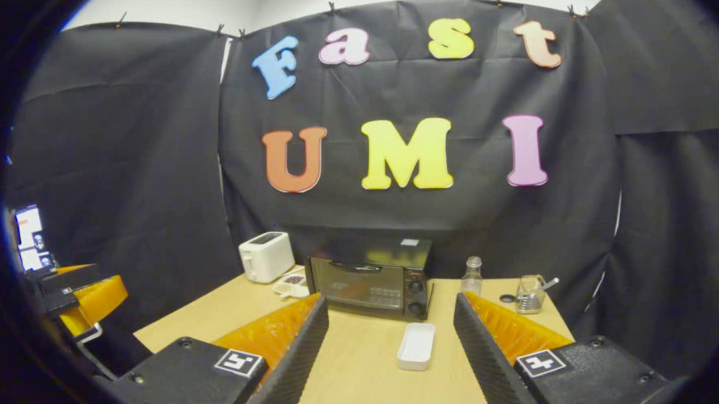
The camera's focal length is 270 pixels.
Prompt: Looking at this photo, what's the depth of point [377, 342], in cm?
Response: Along the camera's viewing axis, point [377, 342] is 53.6cm out.

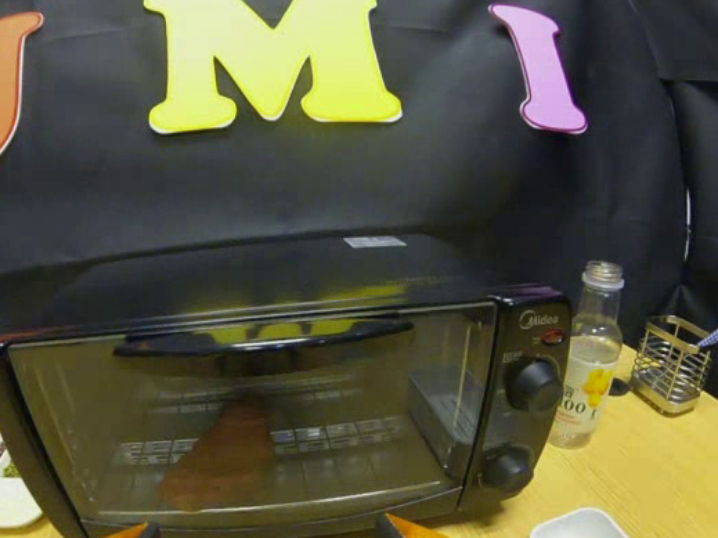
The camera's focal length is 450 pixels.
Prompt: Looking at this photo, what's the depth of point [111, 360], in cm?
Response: Along the camera's viewing axis, point [111, 360] is 17.6cm out.

